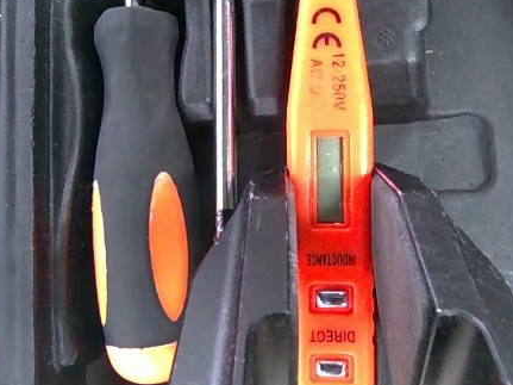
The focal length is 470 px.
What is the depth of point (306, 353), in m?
0.092
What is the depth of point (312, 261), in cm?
9.1
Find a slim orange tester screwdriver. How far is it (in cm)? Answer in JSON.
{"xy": [327, 142], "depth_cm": 9.1}
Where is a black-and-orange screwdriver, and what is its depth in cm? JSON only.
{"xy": [143, 228], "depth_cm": 9.7}
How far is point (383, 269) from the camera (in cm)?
8.1
